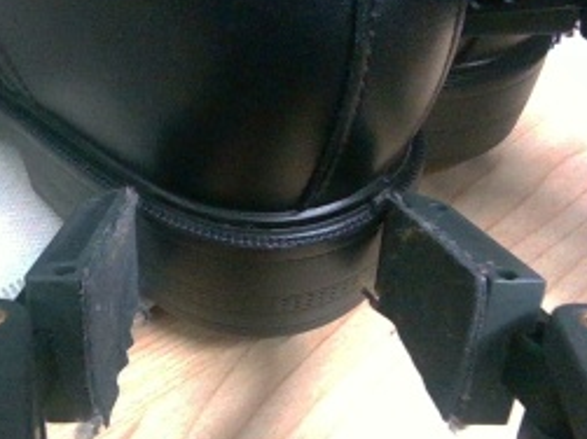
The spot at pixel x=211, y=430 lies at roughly 12.1 cm from the camera.
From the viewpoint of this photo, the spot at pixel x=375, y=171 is 9.7 cm away.
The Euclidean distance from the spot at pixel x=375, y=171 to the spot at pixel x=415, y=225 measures 1.3 cm.
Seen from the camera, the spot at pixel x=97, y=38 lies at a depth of 9.5 cm.
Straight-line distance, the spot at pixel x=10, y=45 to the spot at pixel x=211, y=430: 10.5 cm.
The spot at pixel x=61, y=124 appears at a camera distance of 10.4 cm.
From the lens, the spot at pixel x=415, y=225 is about 9.0 cm away.
